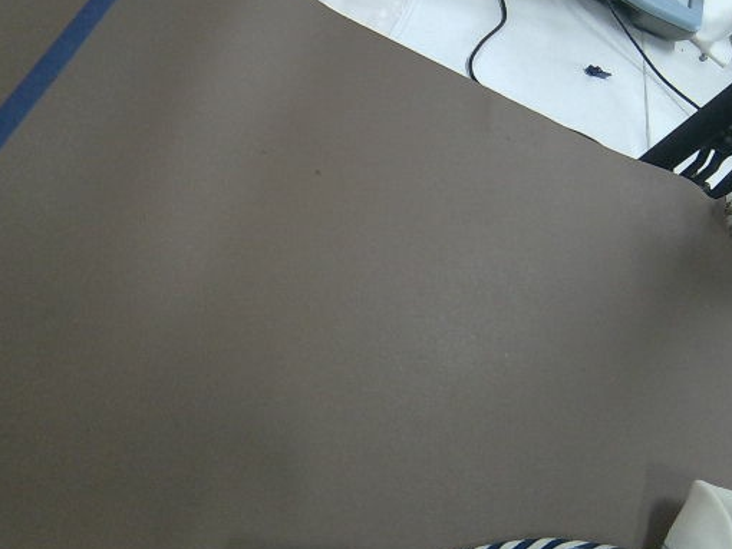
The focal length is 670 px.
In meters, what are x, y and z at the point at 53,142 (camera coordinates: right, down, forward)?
(-0.124, -0.052, 0.269)

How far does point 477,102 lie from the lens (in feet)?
1.26

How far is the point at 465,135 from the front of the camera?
1.199ft

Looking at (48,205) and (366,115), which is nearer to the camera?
(48,205)

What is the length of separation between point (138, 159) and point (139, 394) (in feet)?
0.34

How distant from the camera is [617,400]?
312 mm

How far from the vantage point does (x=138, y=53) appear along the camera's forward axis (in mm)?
307

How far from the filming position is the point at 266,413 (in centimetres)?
24.5

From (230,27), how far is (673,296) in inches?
10.80

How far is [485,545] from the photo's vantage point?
0.818 feet

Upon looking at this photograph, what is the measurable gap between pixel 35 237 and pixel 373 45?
0.21 meters

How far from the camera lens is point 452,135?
1.186 ft

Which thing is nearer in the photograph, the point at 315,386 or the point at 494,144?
the point at 315,386

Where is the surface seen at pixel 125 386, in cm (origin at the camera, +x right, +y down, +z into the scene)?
(-8.3, 3.9, 23.1)

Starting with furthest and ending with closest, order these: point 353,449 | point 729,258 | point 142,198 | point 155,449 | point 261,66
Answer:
point 729,258
point 261,66
point 142,198
point 353,449
point 155,449

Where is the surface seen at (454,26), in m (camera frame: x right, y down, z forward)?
(0.079, -0.222, 0.599)

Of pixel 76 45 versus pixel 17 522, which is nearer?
pixel 17 522

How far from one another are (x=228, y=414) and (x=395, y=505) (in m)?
0.07

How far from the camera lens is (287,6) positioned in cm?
36.3

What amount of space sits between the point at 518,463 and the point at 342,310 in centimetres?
9.7

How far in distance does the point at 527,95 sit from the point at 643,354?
12.79 inches

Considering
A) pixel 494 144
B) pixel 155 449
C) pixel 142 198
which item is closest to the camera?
pixel 155 449

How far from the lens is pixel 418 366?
0.28 meters
